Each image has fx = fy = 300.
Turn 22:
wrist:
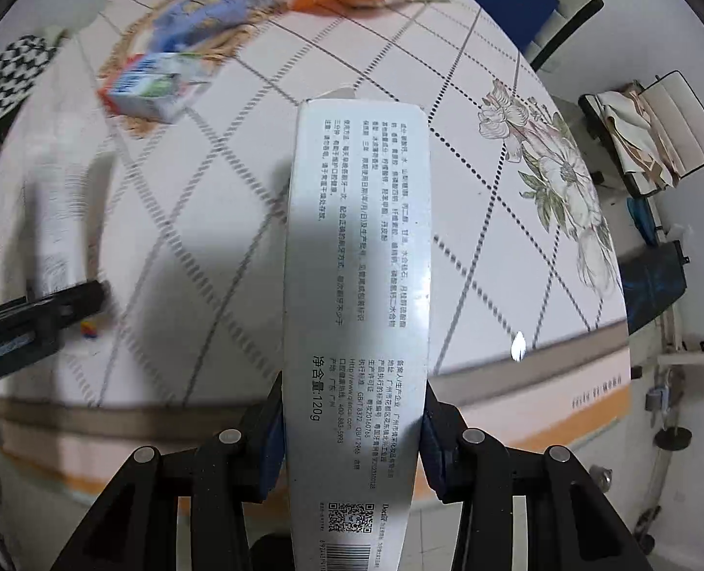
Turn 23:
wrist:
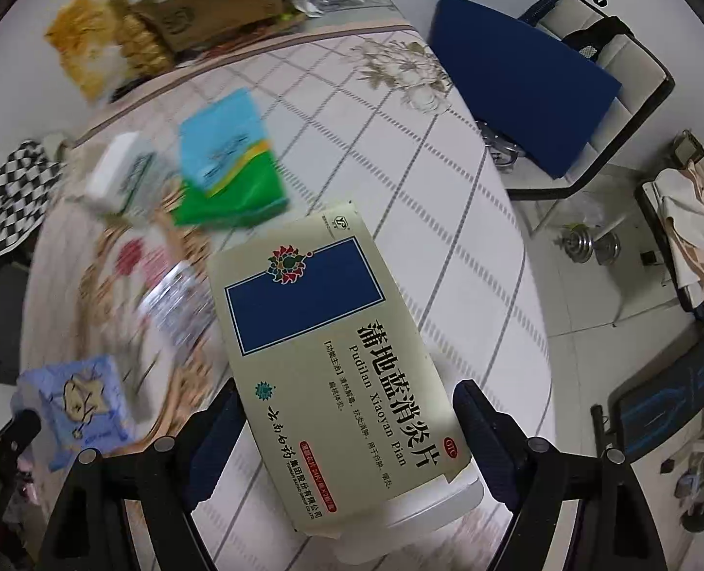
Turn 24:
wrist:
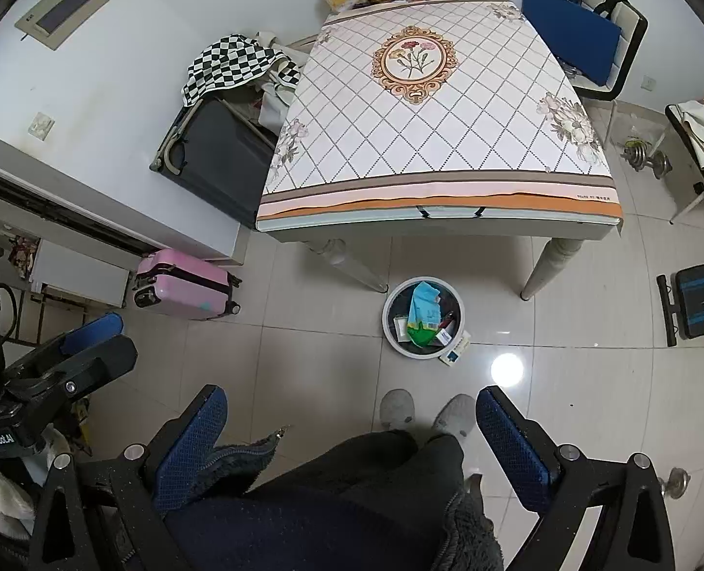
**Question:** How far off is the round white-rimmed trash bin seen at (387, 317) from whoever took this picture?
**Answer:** Estimated at 954 mm.

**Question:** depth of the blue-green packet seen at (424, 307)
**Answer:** I'd estimate 909 mm.

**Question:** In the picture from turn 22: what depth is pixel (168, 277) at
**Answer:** I'd say 148 mm.

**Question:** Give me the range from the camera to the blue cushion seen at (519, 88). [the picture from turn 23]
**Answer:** Roughly 493 mm.

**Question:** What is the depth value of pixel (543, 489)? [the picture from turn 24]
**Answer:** Estimated at 59 mm.

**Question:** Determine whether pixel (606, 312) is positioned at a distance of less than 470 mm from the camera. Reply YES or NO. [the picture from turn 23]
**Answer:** NO

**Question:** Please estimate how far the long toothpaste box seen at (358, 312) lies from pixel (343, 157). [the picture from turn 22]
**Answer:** Looks like 48 mm.

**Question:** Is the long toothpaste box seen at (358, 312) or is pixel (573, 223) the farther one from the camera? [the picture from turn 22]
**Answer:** Pixel (573, 223) is the farther one.

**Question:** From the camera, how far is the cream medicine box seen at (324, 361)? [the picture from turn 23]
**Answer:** I'd estimate 102 mm.

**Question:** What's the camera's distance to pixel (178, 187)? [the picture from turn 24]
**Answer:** About 1156 mm.

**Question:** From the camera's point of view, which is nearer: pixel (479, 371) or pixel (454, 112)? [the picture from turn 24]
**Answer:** That's pixel (454, 112).

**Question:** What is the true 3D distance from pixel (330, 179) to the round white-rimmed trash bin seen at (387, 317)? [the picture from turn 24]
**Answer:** Around 520 mm, point to point.

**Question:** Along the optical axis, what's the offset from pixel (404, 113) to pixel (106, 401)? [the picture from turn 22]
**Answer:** About 38 mm further away.

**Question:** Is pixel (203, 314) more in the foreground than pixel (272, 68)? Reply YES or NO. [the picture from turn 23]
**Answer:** YES

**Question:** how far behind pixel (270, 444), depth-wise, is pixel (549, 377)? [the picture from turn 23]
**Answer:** 98 mm more distance.

